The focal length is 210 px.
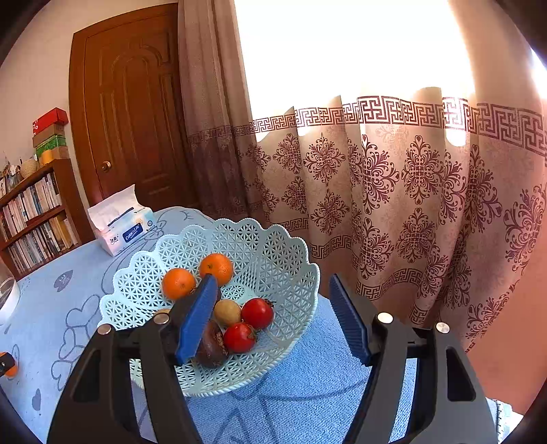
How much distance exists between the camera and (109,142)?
967 mm

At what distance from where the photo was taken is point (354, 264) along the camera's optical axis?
581mm

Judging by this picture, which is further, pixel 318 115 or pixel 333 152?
pixel 333 152

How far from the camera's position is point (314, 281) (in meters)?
0.16

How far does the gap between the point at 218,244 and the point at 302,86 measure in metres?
0.48

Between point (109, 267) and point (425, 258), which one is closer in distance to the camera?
point (109, 267)

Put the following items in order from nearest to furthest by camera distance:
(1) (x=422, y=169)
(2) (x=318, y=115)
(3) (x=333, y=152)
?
(1) (x=422, y=169), (2) (x=318, y=115), (3) (x=333, y=152)

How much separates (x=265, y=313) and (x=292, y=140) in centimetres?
65.6

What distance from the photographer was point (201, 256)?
0.26 m

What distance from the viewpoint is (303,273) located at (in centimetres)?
18.7

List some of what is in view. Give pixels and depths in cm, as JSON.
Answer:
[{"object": "dark purple fruit", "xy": [211, 345], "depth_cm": 13.3}, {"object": "basket", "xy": [274, 253], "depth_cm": 23.4}, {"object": "yellowish fruit", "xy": [226, 311], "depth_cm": 17.7}]

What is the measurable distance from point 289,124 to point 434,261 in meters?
0.61

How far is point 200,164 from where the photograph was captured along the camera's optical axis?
103.2 cm

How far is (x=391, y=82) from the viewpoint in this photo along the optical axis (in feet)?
0.86

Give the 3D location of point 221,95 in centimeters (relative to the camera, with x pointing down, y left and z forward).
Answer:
(-61.2, 23.7, 85.0)

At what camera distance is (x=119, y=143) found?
39.63 inches

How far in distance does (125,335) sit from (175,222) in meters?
0.38

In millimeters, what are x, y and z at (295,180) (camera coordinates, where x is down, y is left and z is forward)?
(-159, -90, 765)
